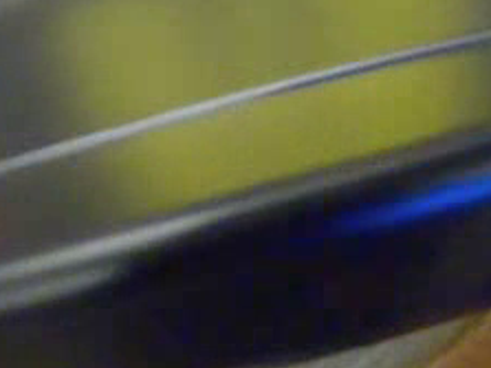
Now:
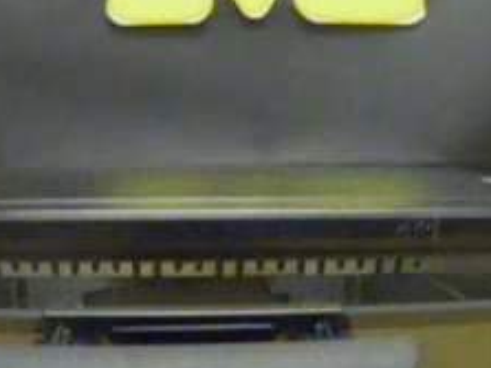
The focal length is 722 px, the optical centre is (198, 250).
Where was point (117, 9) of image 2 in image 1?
out of view
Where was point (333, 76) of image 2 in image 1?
out of view
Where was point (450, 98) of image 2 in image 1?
out of view
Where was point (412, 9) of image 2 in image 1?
out of view
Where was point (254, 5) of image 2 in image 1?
out of view
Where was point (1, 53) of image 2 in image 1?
out of view
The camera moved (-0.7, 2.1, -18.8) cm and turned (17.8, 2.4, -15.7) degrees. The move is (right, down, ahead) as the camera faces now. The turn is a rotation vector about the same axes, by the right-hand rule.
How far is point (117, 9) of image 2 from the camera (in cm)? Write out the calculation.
In image 1: out of view, so can't triangulate
Depth by eye ≈ 73.9 cm
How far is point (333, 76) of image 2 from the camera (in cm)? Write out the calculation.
In image 1: out of view, so can't triangulate
Depth by eye ≈ 74.0 cm
